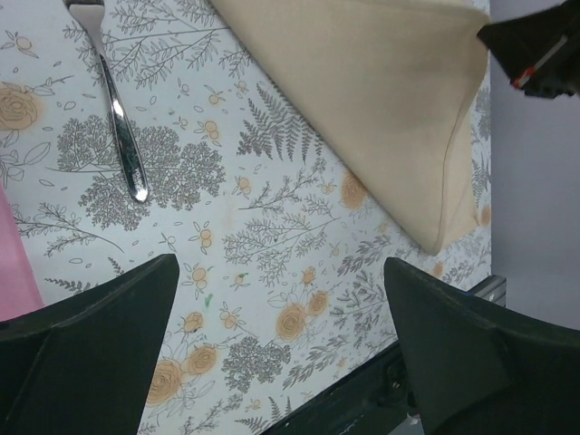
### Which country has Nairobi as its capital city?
Nairobi is the capital city of Kenya.

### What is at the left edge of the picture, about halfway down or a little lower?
Something flat and pink

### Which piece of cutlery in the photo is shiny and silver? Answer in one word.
Fork

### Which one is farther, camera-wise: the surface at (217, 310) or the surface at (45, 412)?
surface at (217, 310)

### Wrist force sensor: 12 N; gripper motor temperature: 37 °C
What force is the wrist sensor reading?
12 N

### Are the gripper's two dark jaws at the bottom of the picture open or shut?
The gripper's jaws are open, with a wide gap between them.

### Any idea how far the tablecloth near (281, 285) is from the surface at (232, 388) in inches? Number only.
4.4

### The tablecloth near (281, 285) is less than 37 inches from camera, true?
Yep.

